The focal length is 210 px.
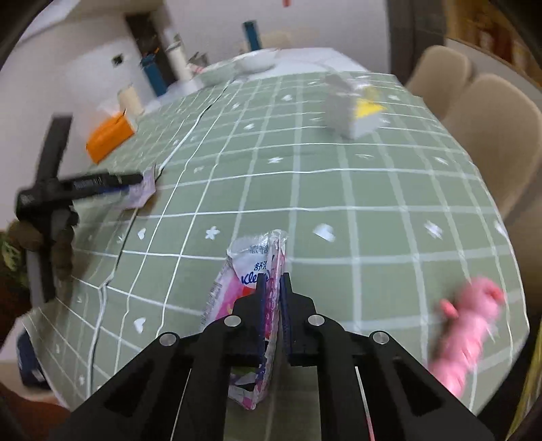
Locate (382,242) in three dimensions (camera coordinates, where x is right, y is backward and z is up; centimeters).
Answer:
(8.6, -14.5, -1.1)

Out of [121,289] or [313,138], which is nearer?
[121,289]

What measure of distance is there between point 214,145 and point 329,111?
16.4cm

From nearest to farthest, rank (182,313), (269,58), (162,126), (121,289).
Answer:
1. (182,313)
2. (121,289)
3. (162,126)
4. (269,58)

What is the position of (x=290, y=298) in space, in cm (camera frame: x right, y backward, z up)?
(0.9, -9.2, -3.2)

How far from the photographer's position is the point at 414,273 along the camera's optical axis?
12.5 centimetres

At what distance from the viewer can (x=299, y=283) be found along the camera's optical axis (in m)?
0.143

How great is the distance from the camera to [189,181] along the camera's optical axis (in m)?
0.239

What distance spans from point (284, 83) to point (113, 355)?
54.7 cm

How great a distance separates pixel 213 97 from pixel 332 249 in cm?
47.2

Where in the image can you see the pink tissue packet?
(249, 271)

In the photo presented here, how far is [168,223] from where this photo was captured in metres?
0.206

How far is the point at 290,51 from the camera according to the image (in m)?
0.735

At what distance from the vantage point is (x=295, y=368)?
110 mm

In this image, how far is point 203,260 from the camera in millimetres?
171

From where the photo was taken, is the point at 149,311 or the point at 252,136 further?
the point at 252,136

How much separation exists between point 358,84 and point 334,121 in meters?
0.063

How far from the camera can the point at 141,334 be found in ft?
0.460
